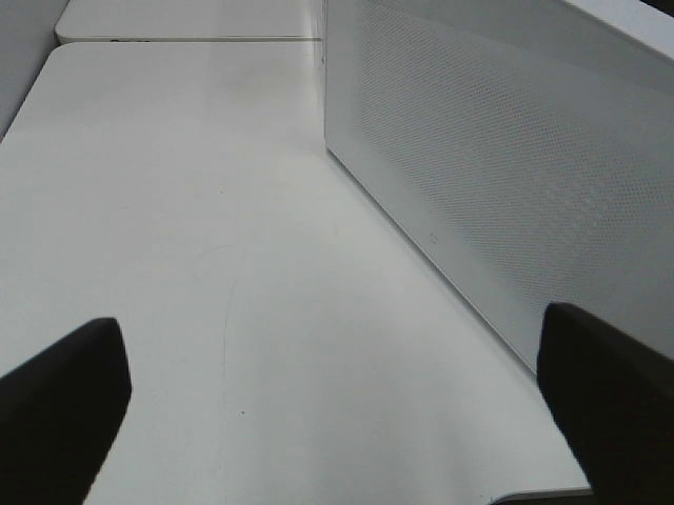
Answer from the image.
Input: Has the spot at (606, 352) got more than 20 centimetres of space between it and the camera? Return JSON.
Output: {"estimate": false}
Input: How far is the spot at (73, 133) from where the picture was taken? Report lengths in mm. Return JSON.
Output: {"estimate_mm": 576}
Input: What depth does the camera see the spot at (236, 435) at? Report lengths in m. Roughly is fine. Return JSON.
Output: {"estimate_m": 0.36}
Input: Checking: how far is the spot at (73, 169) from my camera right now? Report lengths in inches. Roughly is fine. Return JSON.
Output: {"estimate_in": 21}
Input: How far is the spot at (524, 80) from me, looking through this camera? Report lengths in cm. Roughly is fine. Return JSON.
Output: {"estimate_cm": 30}
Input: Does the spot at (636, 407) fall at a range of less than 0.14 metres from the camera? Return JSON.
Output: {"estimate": true}
